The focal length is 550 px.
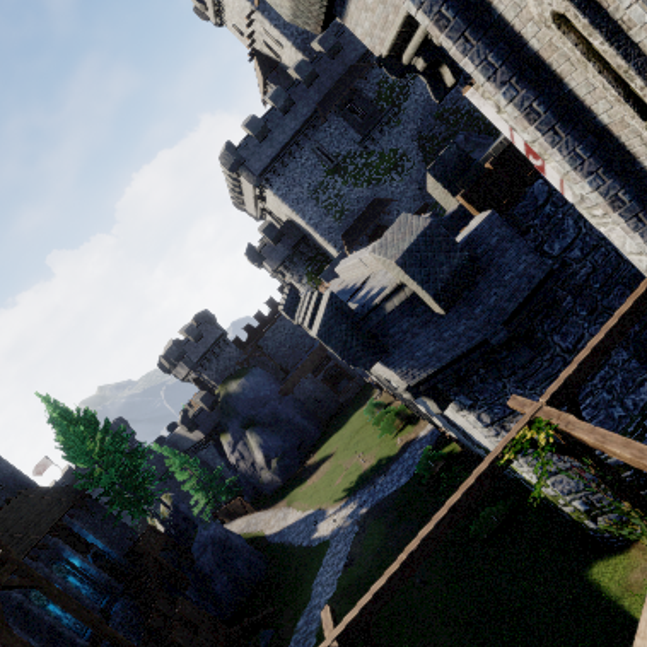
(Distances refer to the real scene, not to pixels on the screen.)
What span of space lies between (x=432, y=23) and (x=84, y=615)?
20.4 metres

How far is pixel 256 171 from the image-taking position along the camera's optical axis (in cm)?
4653

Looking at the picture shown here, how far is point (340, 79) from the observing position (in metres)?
47.0

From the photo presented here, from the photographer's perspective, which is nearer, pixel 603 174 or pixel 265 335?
pixel 603 174

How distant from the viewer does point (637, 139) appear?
8.22m

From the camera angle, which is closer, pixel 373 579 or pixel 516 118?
pixel 516 118

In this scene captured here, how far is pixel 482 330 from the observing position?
45.0 ft

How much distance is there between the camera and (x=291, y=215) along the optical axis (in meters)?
49.4

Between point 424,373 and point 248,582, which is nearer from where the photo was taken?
point 424,373

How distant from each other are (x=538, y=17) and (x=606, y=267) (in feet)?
30.1

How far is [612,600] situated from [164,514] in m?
34.8

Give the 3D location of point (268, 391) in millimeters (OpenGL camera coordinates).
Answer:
(-5678, -7203, -55824)

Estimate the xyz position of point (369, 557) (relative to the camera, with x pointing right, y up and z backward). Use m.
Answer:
(2.31, -11.90, -26.89)

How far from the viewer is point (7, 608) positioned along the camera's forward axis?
83.6ft

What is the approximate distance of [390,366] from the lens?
1559cm

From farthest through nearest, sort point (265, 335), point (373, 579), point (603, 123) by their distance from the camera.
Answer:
point (265, 335) > point (373, 579) > point (603, 123)

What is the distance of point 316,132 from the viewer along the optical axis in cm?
4739

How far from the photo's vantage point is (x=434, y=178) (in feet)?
59.8

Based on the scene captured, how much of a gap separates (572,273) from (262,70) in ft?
169

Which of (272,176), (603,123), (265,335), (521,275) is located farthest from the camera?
(265,335)

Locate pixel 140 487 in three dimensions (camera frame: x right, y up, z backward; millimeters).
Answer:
(-12714, -11472, -37008)

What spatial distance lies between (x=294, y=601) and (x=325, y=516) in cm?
803

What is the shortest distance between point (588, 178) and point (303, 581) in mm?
29985
